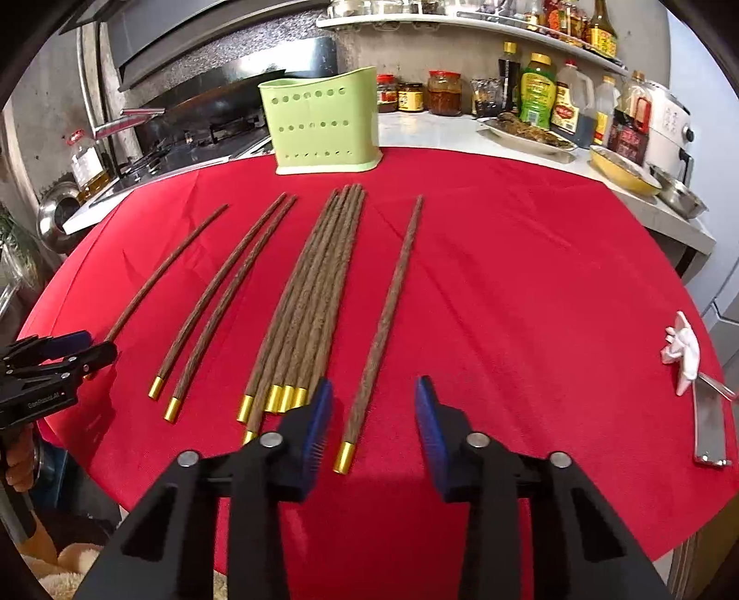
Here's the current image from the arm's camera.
What distance separates the point at (481, 349) from the point at (231, 264)?
1. 203 mm 2. 299 mm
1
What's the camera depth reading for the point at (481, 349)?
1. 157 mm 2. 34 mm 3. 74 mm
1
How far apart, point to point, are the point at (307, 257) and the point at (370, 333)?
1. 369 mm 2. 177 mm 3. 85 mm 4. 41 mm
3
How far away does the point at (146, 270) sit from the point where this was shot?
1. 233 mm 2. 122 mm 3. 64 mm 4. 446 mm
1
I'd like the distance from the camera to the point at (370, 333).
1. 84 mm 2. 169 mm
2
Find the distance between the point at (271, 400) and the camera.
1. 65 mm 2. 298 mm 3. 139 mm
3
